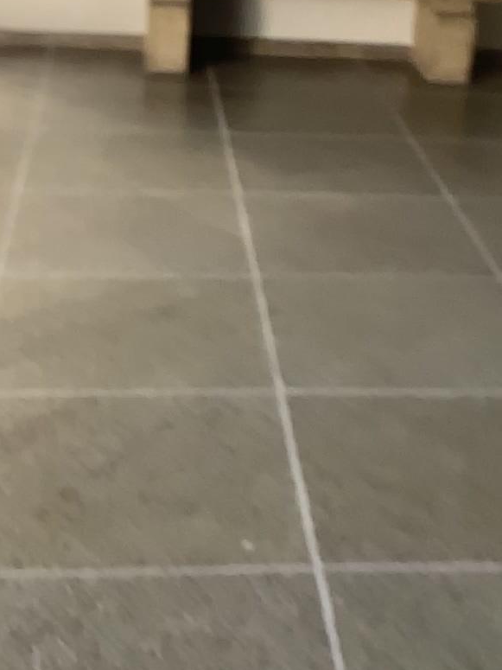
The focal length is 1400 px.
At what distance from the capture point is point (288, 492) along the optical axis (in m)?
2.79

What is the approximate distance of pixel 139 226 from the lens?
13.4 feet

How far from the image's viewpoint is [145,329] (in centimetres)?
344

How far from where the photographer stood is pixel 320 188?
14.7ft

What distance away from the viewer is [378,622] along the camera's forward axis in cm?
242

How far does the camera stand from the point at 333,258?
394 centimetres

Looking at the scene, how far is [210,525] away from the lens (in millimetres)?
2670

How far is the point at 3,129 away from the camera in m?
4.88

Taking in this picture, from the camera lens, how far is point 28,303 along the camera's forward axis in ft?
11.6
